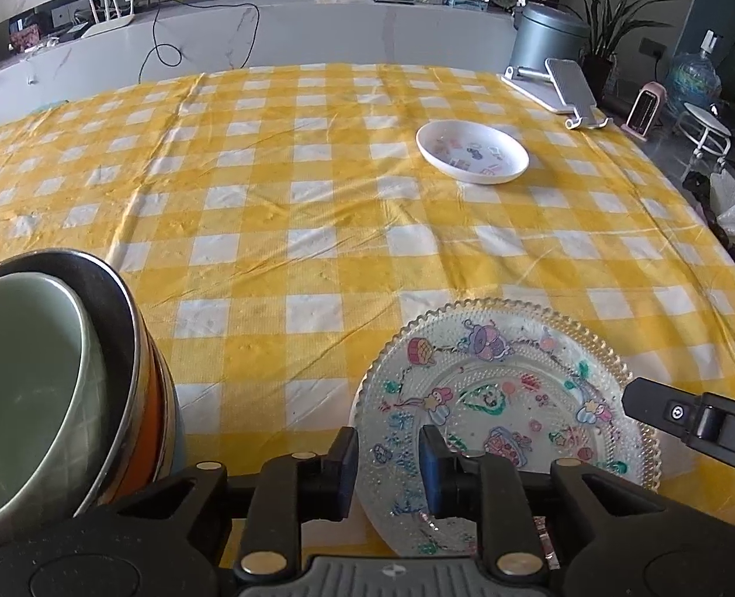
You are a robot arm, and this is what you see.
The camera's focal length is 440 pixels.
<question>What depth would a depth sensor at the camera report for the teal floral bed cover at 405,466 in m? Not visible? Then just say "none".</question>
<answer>none</answer>
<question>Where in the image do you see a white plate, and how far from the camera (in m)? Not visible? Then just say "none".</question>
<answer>367,504, 0.156 meters</answer>
